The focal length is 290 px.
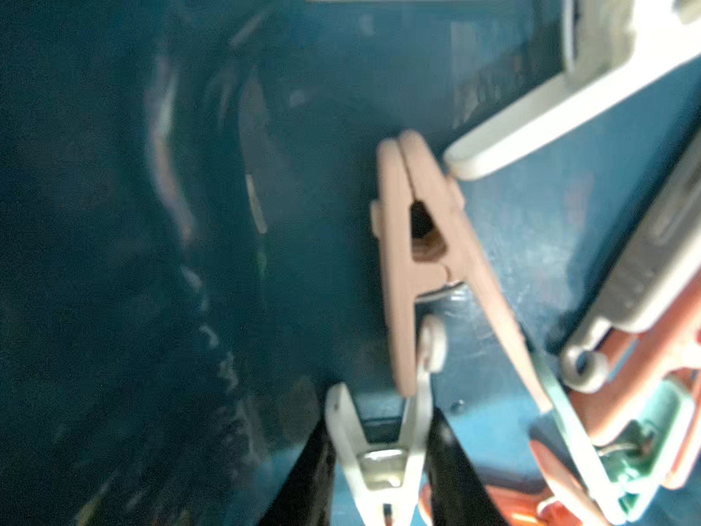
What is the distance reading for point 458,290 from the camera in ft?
0.234

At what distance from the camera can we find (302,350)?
0.081 meters

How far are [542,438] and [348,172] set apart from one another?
10.1 centimetres

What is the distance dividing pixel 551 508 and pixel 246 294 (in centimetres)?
12.8

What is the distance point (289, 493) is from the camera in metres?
0.074

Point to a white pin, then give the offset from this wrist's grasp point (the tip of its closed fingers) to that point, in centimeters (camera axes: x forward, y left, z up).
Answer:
[383, 459], offset (-0.5, -0.2, -0.7)

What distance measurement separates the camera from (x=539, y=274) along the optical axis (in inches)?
2.70

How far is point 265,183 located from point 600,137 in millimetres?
68

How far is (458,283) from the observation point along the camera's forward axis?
0.232 feet

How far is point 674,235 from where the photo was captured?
0.057 metres

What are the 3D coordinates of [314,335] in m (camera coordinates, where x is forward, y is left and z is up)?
(0.078, 0.009, -0.018)

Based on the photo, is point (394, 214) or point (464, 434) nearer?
point (394, 214)

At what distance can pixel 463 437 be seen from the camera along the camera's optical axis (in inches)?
3.68

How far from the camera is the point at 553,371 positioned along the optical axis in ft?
0.262

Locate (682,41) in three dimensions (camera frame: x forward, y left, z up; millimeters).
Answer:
(41, -51, 32)

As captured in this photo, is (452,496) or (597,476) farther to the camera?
(597,476)

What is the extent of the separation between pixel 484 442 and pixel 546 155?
84 mm
